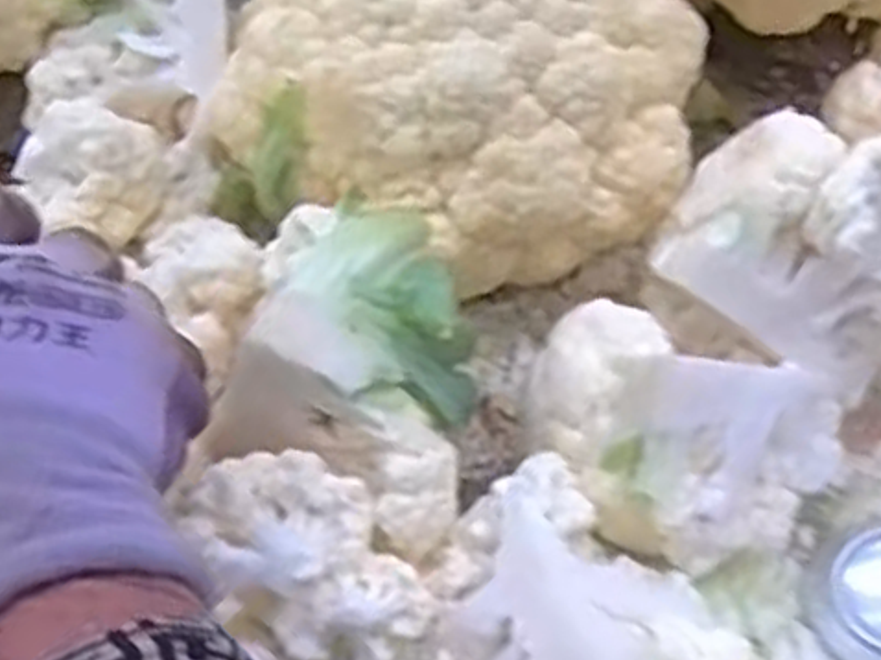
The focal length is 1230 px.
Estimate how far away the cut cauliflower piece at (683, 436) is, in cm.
41.3
